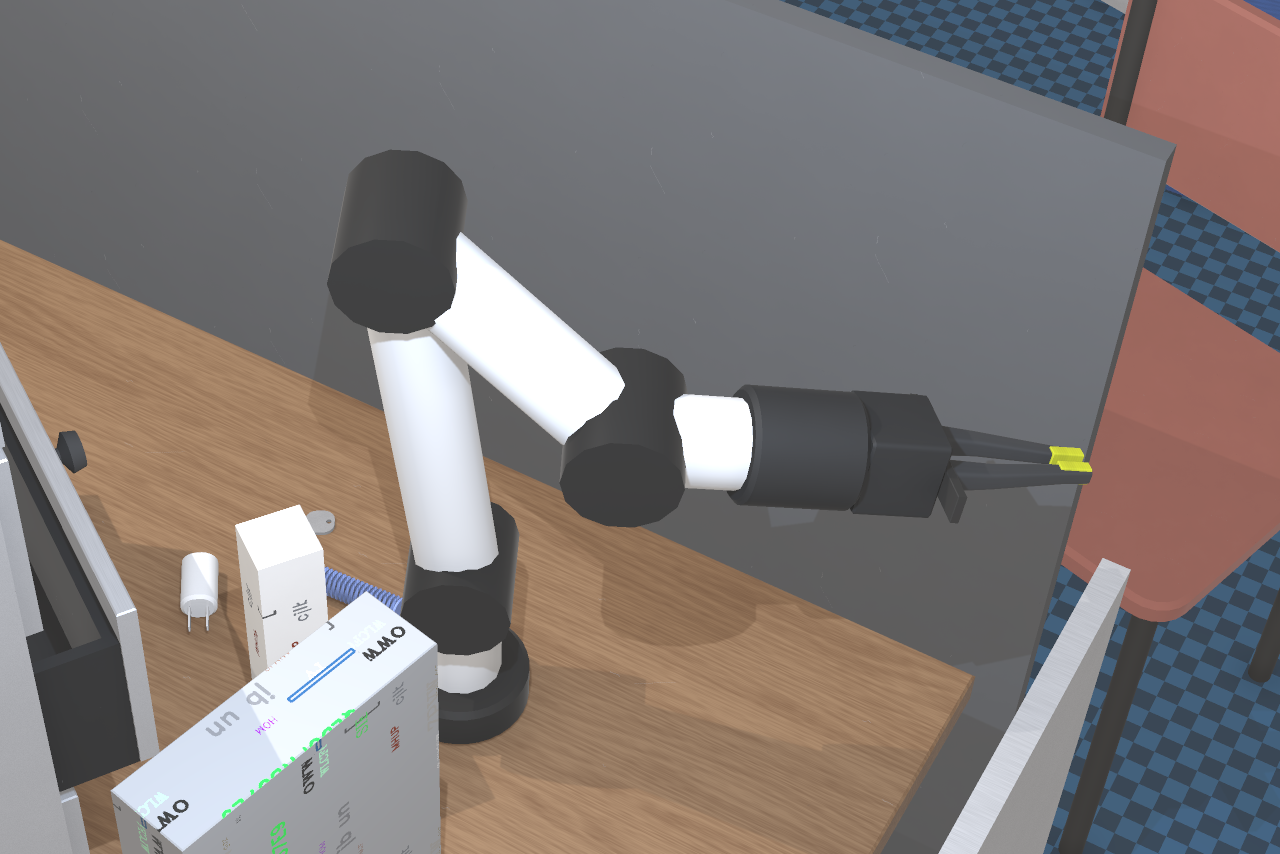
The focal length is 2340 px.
3D distance between point (39, 120) and point (310, 325) = 0.30 meters
point (467, 389) distance to camera = 1.42 meters
est. distance the charger at (199, 586) to point (622, 356) = 0.45 meters
which farther point (622, 356) vs the charger at (199, 586) = The charger at (199, 586)
3D distance between point (831, 425) and point (883, 338) = 0.34 meters
